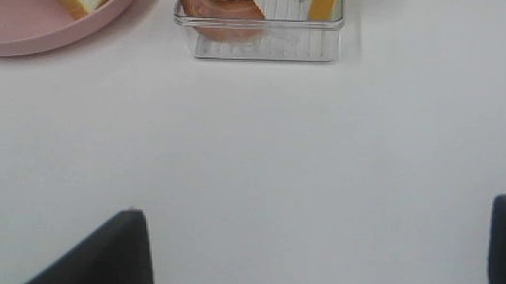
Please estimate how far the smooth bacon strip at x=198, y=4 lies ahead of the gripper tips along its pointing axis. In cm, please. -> Roughly 35 cm.
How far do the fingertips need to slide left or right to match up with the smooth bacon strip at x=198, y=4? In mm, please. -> Close to 81 mm left.
